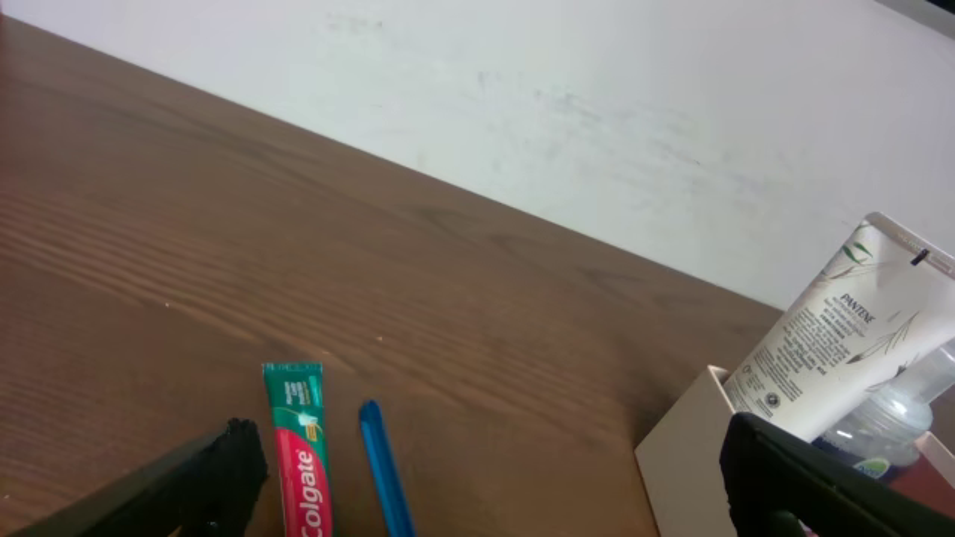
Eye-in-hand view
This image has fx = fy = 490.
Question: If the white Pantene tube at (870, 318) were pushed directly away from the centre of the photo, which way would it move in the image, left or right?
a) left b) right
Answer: b) right

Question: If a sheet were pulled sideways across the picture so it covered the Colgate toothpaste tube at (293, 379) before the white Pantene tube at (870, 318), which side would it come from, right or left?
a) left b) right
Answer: a) left

